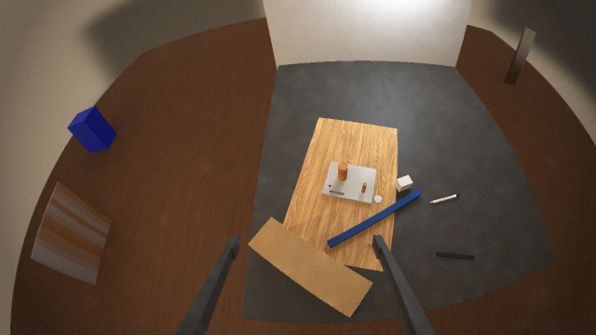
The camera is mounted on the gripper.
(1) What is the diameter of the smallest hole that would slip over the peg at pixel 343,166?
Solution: 2.5 centimetres.
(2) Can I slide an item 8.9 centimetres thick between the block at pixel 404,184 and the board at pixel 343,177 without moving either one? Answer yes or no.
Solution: No.
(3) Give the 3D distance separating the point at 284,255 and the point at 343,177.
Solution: 26.0 centimetres.
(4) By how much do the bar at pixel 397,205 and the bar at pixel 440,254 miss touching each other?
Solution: 15.1 centimetres.
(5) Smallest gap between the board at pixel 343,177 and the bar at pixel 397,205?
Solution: 3.1 centimetres.
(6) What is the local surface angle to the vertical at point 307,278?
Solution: 90°.
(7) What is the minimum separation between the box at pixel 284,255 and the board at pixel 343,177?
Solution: 14.2 centimetres.
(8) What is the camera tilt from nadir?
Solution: 36°.
